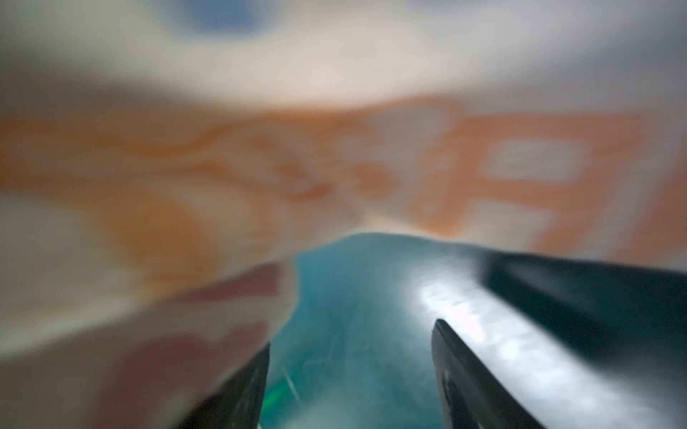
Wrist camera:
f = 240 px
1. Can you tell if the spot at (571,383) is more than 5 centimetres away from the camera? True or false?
true
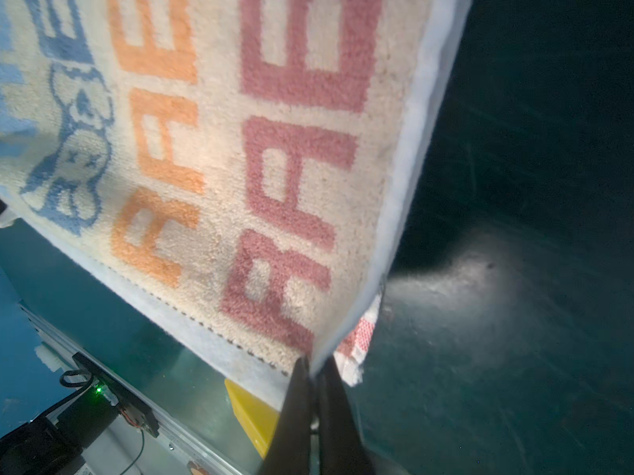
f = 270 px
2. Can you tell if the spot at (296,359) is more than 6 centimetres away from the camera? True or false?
true
